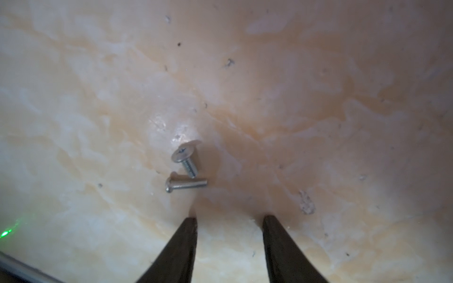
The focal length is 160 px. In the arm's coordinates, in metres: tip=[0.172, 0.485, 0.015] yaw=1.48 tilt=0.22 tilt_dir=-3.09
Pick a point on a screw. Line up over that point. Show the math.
Screw: at (181, 155)
Going straight down, the gripper lands at: (228, 226)
Gap right in the image ≈ -0.025 m
Gap up in the image ≈ 0.044 m
Image right, in the arm's axes = (cos(yaw), sin(yaw)) = (cos(1.48), sin(1.48)) = (0.091, 0.996)
Image up, in the arm's axes = (-sin(yaw), cos(yaw)) = (-0.996, 0.091)
Move = gap right × image right + gap up × image up = -0.025 × (0.091, 0.996) + 0.044 × (-0.996, 0.091) = (-0.046, -0.021) m
Target = tip + move = (0.172, 0.485) + (-0.046, -0.021) = (0.126, 0.464) m
Distance to move = √((-0.046)² + (-0.021)²) = 0.051 m
Lined up already (within 0.02 m)? 0.051 ≥ 0.02, so no
